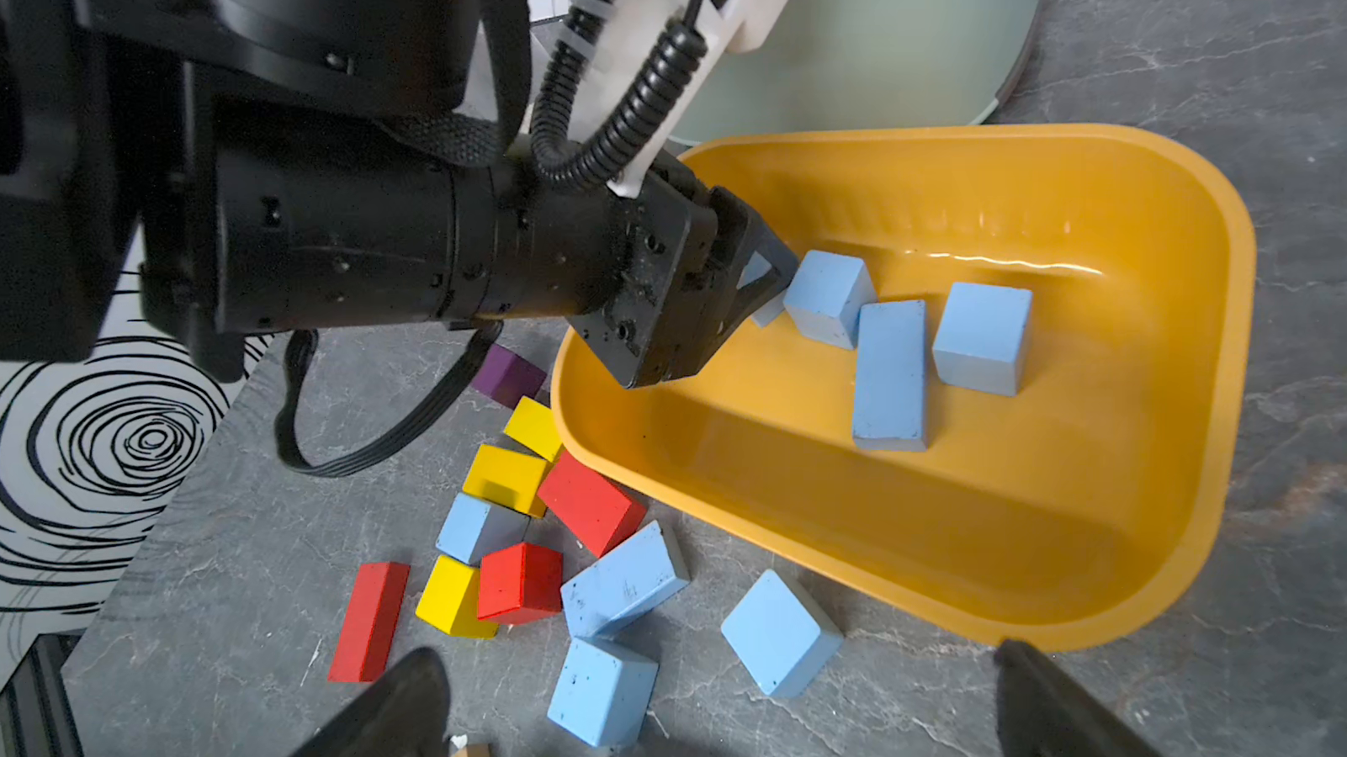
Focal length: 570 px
**how long the oblong brick is?**
0.062 meters

**How far back from the lens is the loose blue cube?**
0.206 meters

**Give your best guess for how wide the oblong brick is.**
0.029 meters

**Give me the range from the camera to the yellow tray.**
0.181 meters

